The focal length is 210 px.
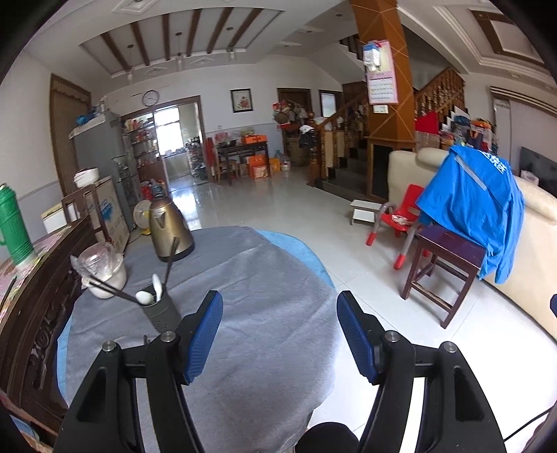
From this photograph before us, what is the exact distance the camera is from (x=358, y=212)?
6.558ft

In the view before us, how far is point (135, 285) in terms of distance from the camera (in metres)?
0.589

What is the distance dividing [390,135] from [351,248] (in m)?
1.195

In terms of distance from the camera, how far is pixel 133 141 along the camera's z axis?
11.168 ft

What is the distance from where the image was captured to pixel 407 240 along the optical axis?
4.358 ft

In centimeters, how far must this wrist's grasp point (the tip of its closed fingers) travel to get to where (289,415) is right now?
28.1

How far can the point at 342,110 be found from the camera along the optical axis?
9.563ft

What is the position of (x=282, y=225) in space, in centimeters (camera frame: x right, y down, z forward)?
(4.6, -13.9, 225.9)

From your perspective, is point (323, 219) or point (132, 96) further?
point (132, 96)

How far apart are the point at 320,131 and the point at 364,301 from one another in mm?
2642

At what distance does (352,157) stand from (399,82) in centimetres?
192.3

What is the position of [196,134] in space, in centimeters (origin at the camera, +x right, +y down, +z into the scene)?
(-182.4, -233.7, 415.7)

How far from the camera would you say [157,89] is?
10.209 ft

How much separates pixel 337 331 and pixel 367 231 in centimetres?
173.2

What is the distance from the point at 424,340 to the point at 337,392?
1.854 ft

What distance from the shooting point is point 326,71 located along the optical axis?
14.240ft

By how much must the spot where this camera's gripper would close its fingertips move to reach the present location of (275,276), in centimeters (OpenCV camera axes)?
(-0.5, 6.7, 44.8)

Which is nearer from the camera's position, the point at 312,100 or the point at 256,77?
the point at 256,77

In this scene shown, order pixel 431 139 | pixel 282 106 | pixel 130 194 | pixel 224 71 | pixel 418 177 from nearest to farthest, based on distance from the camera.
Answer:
pixel 418 177, pixel 431 139, pixel 130 194, pixel 224 71, pixel 282 106

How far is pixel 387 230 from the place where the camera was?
6.236 feet

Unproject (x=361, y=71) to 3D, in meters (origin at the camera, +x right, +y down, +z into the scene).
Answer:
(2.037, -4.074, 3.745)

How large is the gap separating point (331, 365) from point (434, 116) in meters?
3.428

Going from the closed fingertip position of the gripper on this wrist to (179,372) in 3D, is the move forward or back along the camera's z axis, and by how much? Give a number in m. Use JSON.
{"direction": "back", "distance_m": 0.071}

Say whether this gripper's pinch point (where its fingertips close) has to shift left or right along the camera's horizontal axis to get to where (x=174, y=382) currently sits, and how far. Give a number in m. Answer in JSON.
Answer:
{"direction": "left", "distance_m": 0.033}

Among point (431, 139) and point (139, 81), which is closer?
point (431, 139)

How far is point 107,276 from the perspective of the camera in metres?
0.497

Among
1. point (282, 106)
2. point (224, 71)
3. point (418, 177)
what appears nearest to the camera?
point (418, 177)
